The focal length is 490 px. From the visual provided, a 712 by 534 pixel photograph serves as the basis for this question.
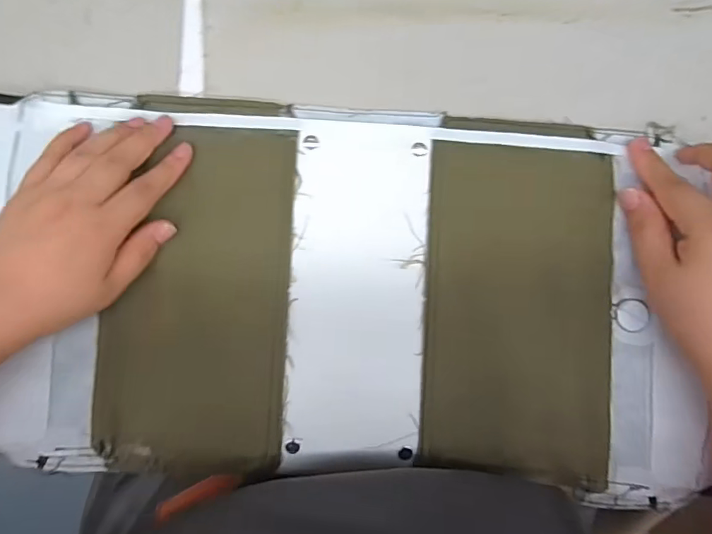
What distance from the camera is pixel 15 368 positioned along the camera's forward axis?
29.1 centimetres

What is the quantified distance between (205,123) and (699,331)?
32.7 cm

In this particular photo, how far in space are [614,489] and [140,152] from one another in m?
0.37

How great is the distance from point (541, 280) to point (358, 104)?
0.17 meters

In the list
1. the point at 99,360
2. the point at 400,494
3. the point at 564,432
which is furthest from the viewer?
the point at 564,432

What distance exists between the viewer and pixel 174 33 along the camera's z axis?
31.7 cm

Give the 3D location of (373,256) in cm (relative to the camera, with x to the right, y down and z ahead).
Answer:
(1.0, -0.9, 33.2)

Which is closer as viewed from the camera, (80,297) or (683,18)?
(80,297)

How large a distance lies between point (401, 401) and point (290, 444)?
78mm

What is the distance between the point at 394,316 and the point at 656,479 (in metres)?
0.20

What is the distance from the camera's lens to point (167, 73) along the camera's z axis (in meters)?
0.32

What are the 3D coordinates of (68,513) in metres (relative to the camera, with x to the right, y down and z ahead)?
(-0.256, 0.217, 0.421)

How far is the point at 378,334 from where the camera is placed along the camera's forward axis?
335 mm

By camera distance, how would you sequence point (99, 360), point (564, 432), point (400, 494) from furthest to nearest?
point (564, 432)
point (99, 360)
point (400, 494)

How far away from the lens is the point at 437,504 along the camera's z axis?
256mm

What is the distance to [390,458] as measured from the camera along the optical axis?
0.33m

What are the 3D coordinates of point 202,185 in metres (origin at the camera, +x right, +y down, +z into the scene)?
(-0.103, -0.055, 0.312)

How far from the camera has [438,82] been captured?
331mm

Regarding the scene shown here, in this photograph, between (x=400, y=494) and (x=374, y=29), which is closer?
(x=400, y=494)

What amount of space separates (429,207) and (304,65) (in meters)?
0.13

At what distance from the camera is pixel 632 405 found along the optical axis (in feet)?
1.12

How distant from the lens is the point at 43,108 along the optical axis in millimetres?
299

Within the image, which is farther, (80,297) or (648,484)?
(648,484)
